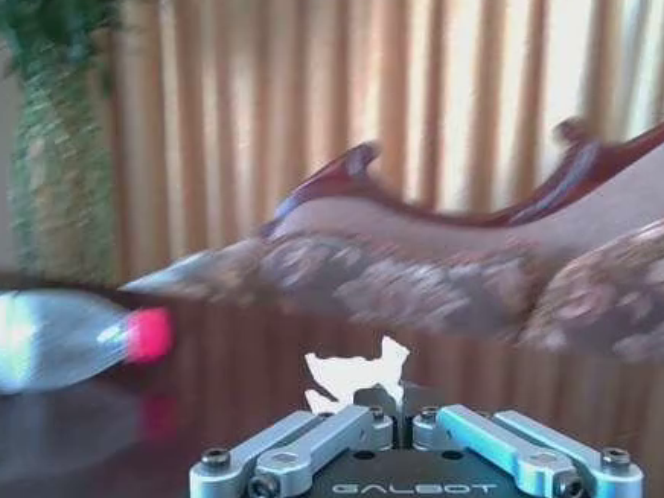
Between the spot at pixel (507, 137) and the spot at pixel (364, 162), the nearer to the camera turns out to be the spot at pixel (364, 162).
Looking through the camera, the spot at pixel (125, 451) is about 32 cm away.
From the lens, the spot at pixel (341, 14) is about 220 cm away.
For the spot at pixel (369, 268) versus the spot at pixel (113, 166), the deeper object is the spot at pixel (113, 166).
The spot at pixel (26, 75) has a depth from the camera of 187 cm.
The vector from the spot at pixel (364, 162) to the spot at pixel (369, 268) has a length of 39 cm.
